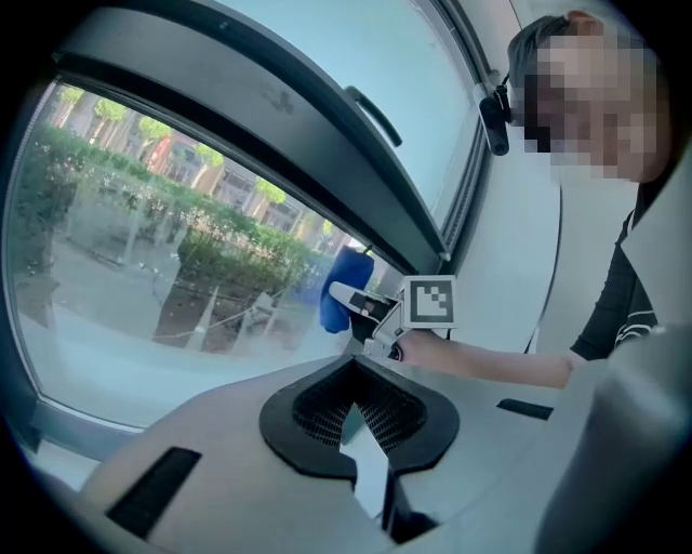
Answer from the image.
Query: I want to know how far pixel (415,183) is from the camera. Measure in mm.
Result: 323 millimeters
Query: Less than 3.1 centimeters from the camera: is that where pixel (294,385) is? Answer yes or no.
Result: No
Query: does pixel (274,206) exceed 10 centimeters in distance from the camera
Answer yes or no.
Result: Yes
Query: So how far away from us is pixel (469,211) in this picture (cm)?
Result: 40.7 centimeters
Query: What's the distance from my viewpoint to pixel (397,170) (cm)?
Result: 19.9 centimeters
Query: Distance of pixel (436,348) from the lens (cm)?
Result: 18.1 centimeters
